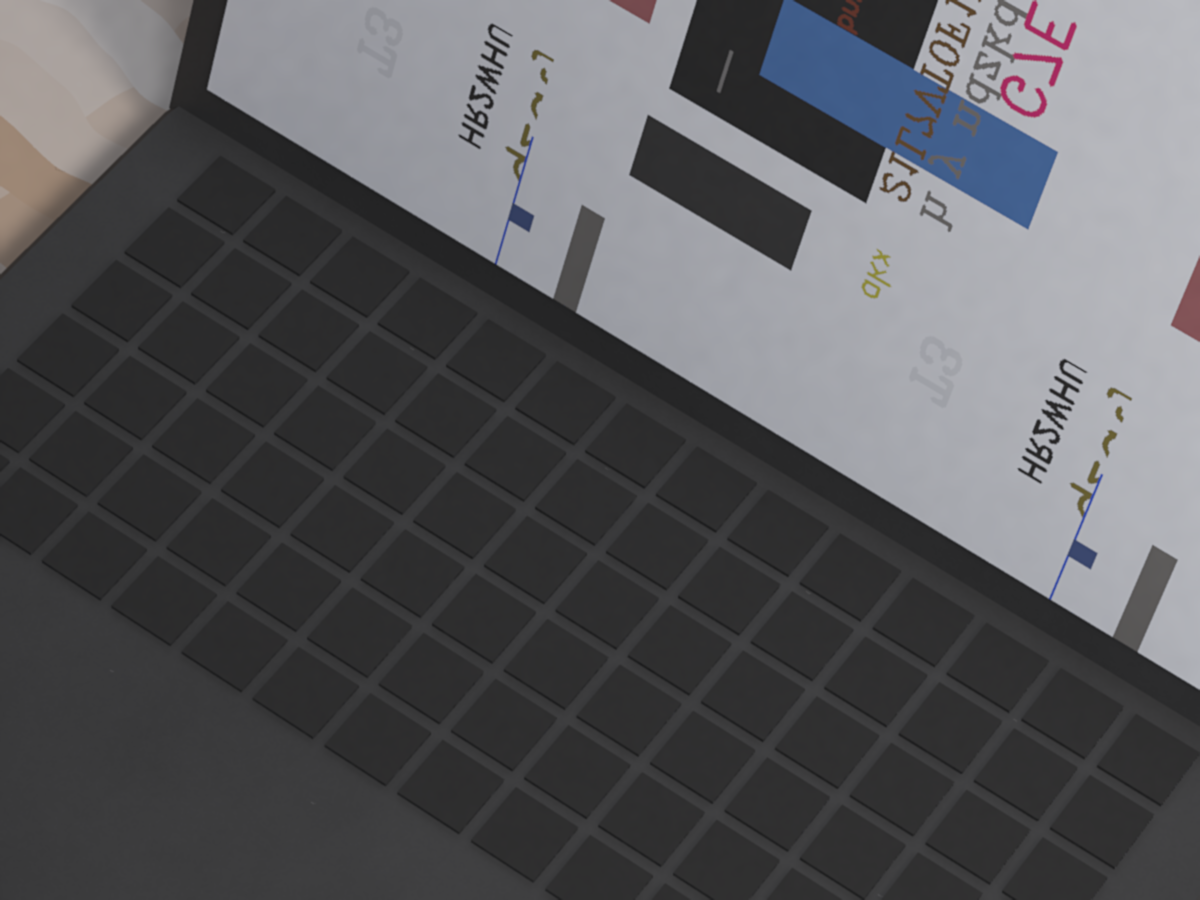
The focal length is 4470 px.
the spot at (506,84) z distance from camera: 97.7 cm
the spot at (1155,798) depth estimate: 94.2 cm
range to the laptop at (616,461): 98.3 cm
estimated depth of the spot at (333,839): 92.5 cm
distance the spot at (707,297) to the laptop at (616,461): 4.2 cm
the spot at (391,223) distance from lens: 101.4 cm
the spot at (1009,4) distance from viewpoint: 89.7 cm
